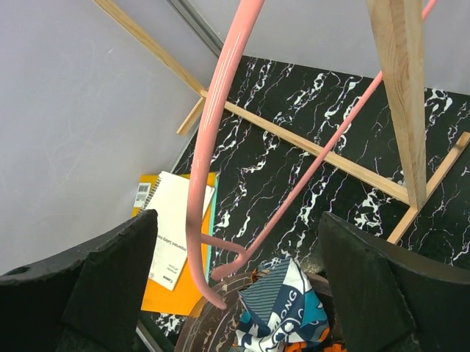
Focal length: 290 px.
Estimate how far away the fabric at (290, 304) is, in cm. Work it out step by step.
Actual span ≈ 11.8 cm
Edges: (243, 304), (322, 304)
Apparent span = 322 - 243 = 79 px
Depth = focal length × actual span / apparent span = 290 × 11.8 / 79 = 43.3 cm
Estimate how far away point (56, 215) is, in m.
0.692
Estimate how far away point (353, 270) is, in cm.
10.0
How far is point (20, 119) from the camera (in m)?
0.564
